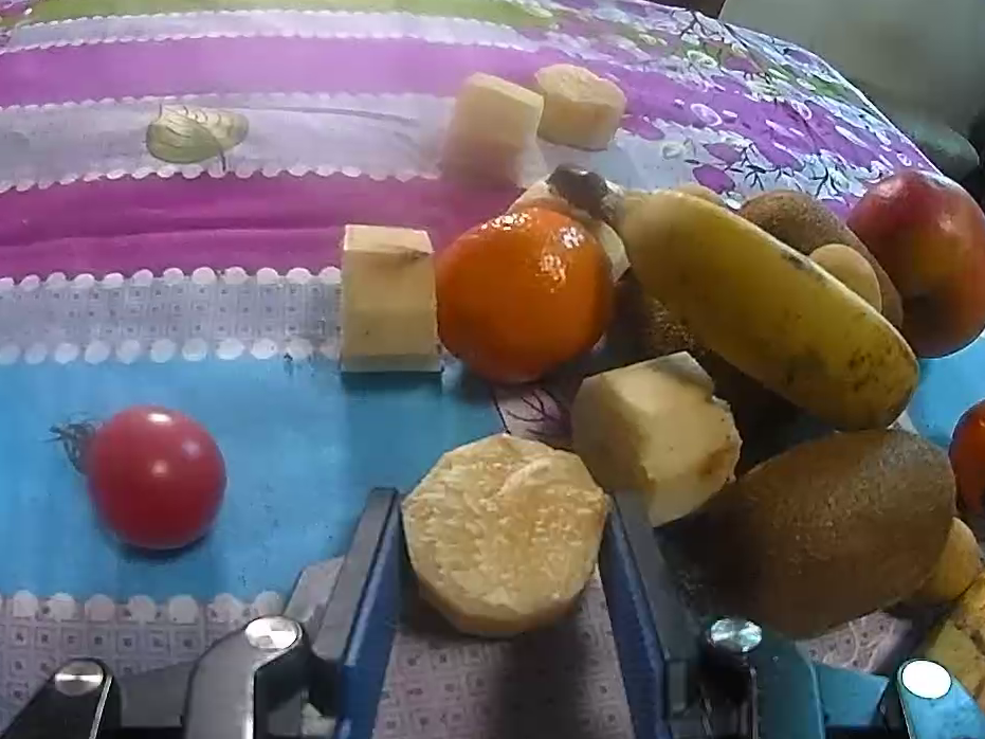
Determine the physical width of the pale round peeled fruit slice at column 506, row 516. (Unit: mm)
36 mm

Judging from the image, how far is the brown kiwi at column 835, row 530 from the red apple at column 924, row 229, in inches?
5.1 in

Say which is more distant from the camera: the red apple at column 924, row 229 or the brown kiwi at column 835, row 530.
the red apple

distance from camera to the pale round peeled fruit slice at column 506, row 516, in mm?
112 mm

